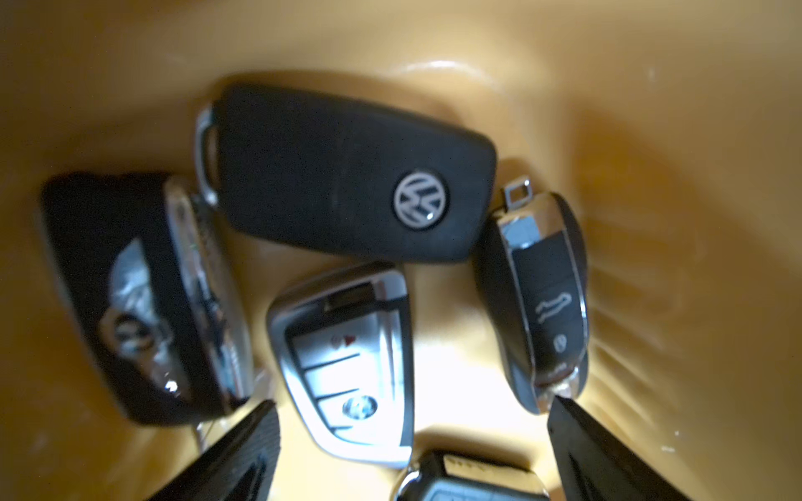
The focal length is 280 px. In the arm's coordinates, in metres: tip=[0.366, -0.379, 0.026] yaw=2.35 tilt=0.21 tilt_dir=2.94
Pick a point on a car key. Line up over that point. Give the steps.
Car key: at (447, 475)
Spot straight below the gripper: (411, 412)
Offset right in the image: about 0.014 m
Offset up in the image: about -0.034 m
Image right, in the arm's axes = (cos(yaw), sin(yaw)) = (cos(2.35), sin(2.35)) = (-0.703, 0.711)
Image up, in the arm's axes = (-sin(yaw), cos(yaw)) = (-0.711, -0.703)
Move = offset right * image right + offset up * image up = 0.014 * (-0.703, 0.711) + (-0.034) * (-0.711, -0.703) = (0.014, 0.034) m
New position = tip + move = (0.366, -0.379) + (0.014, 0.034) = (0.380, -0.345) m
Distance to move = sqrt(0.014^2 + 0.034^2) = 0.037 m
Lined up before moving (within 0.02 m)? 0.037 >= 0.02, so no
